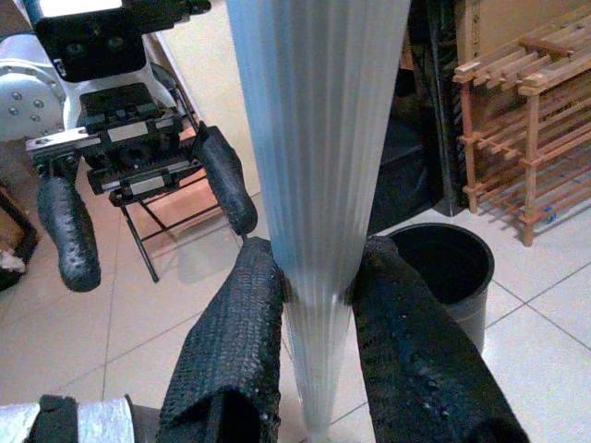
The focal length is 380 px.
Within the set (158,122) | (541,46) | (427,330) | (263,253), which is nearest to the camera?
(427,330)

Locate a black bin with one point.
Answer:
[443, 269]

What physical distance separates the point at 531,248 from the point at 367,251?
109.5cm

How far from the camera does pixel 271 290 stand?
7.4cm

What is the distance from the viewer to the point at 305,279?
8.2 cm

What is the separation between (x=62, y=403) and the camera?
0.951 ft

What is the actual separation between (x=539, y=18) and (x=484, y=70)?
1.012ft

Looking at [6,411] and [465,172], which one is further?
[465,172]

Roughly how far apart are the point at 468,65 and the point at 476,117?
6.22 inches

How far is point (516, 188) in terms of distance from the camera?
45.46 inches

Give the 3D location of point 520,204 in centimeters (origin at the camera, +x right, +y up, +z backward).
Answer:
(66.7, 3.2, -109.4)

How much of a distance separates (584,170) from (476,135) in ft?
1.224

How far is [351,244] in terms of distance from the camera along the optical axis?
73mm

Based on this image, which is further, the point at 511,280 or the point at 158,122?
the point at 511,280

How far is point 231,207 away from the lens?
0.190 metres

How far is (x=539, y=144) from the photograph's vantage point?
39.87 inches

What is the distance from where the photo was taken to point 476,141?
3.420 feet

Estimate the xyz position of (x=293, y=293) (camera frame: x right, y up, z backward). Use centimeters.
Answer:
(-0.1, -1.9, -9.0)
